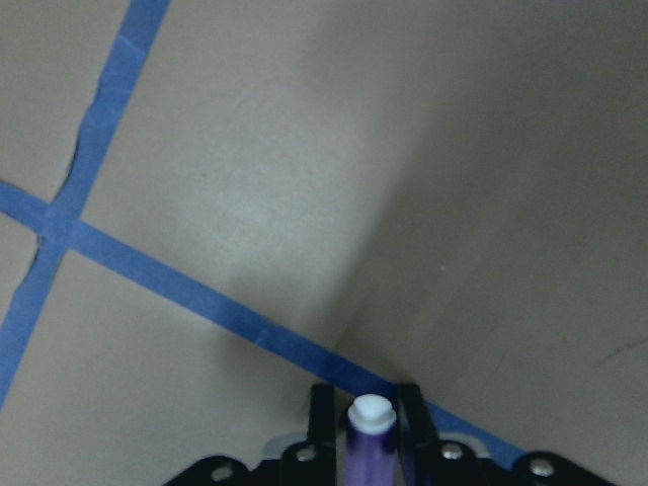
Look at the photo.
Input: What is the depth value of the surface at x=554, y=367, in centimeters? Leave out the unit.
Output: 14.9
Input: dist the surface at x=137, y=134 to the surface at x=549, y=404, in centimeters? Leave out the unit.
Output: 15.4
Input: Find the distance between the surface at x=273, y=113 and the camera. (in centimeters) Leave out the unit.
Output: 13.6
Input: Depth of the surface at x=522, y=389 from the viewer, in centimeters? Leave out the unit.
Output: 15.2
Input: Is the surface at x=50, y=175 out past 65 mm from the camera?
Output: yes
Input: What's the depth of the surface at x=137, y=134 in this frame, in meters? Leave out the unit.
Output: 0.139
